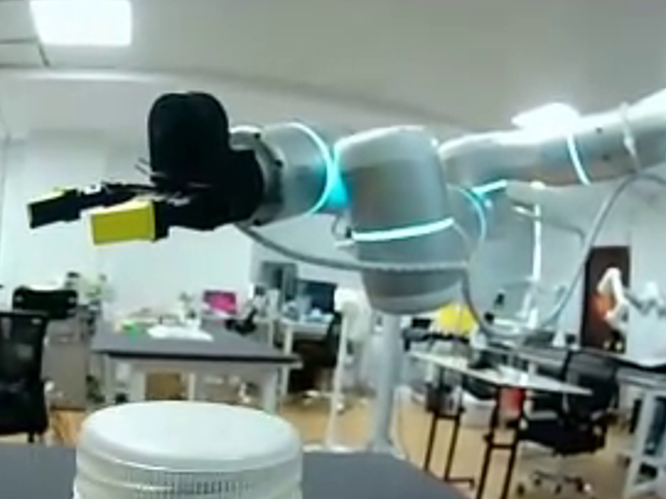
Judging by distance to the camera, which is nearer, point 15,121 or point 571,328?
point 15,121

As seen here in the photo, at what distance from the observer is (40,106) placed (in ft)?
10.332

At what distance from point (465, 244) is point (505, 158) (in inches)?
11.57

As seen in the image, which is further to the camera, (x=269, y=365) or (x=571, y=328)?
(x=571, y=328)

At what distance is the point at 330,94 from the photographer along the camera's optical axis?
3623mm

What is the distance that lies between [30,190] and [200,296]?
1612 millimetres

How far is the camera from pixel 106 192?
402 millimetres

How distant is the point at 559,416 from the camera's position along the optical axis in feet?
10.517

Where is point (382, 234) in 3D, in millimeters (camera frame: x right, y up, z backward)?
(46, 14, -483)

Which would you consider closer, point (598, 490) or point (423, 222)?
point (423, 222)

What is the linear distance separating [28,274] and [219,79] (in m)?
2.068

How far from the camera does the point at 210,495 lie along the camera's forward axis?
0.072 meters

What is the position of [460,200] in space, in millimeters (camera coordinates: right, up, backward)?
(161, 64, -638)

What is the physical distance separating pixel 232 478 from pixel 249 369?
5.276 ft

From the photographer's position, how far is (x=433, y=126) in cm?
400.8

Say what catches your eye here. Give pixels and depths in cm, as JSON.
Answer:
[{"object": "cap", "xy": [190, 490], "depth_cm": 7.1}]

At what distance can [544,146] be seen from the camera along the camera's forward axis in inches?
27.63

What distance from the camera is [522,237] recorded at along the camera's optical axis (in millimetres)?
5537
